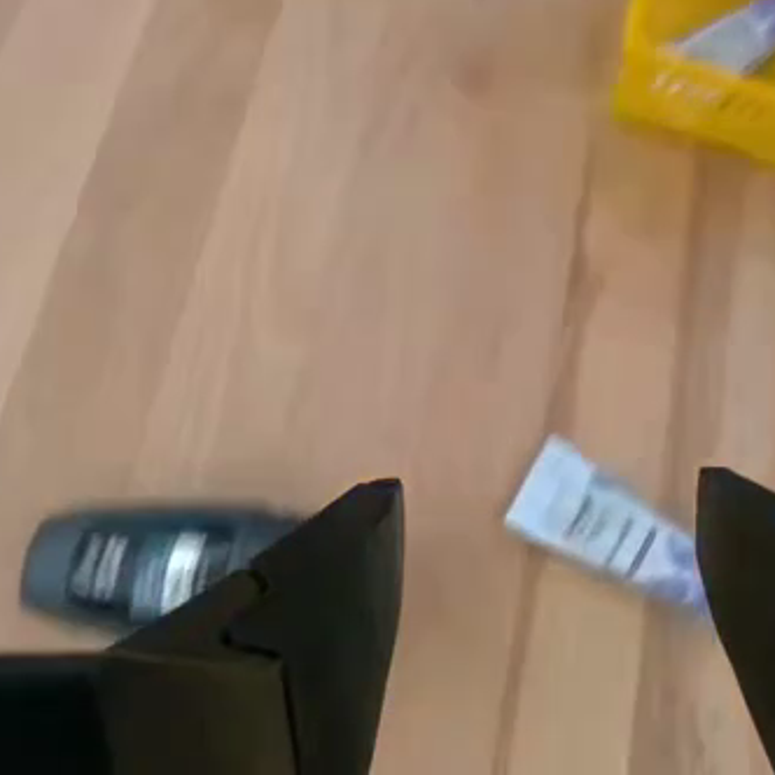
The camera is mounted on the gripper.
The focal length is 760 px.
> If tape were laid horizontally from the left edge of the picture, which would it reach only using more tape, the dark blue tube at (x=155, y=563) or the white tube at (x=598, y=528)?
the white tube
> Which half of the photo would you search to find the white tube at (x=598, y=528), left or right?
right
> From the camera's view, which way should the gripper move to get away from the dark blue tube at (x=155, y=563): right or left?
right
